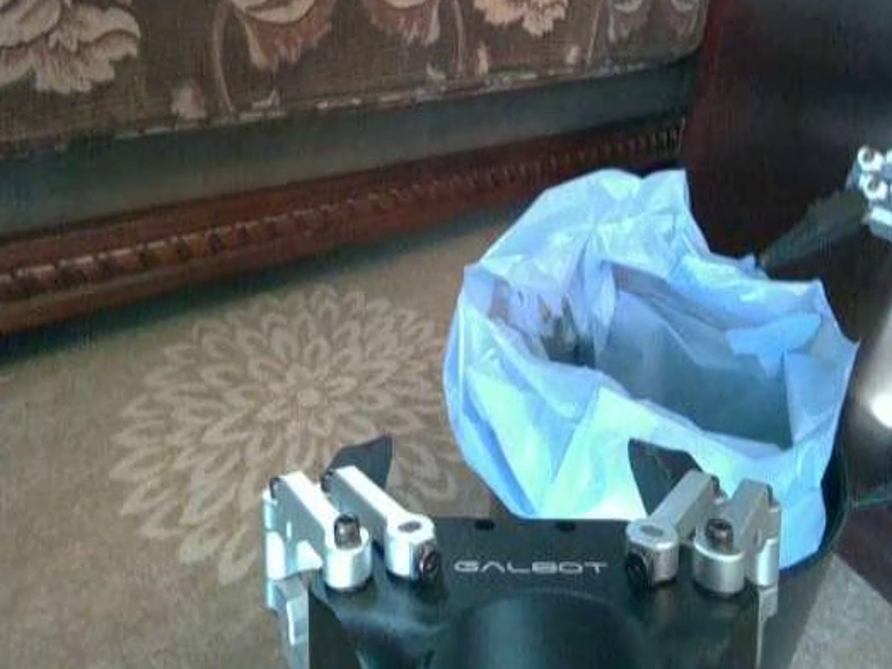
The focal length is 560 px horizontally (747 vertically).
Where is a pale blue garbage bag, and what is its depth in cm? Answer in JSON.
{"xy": [604, 330], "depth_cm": 45.3}
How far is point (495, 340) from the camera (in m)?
0.354
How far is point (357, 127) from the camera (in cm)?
81.8
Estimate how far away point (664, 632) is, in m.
0.111
